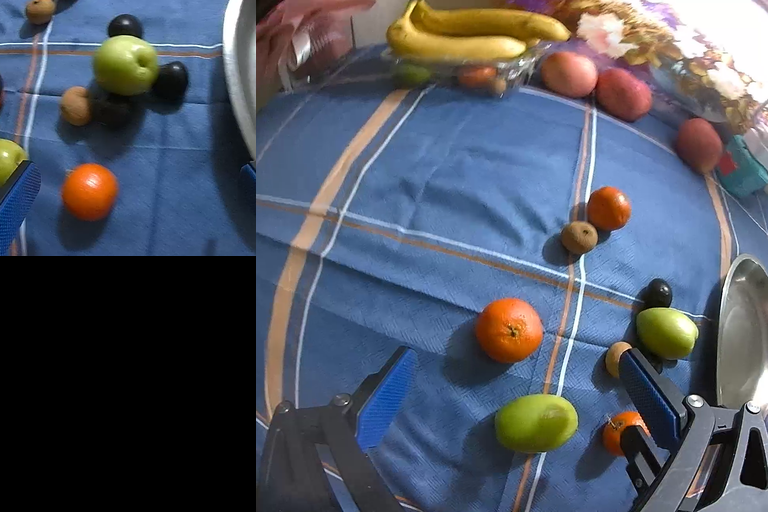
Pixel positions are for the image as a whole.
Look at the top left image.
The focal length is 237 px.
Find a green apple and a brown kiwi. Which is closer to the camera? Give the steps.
Green apple: at (126, 64), depth: about 12.8 cm
Brown kiwi: at (75, 105), depth: about 14.9 cm
Compare the depths: 12.8 < 14.9
Answer: green apple
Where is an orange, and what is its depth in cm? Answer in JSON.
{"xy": [89, 192], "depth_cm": 12.3}
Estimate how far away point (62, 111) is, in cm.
15.3
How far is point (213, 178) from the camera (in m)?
0.14
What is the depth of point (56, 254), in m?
0.14
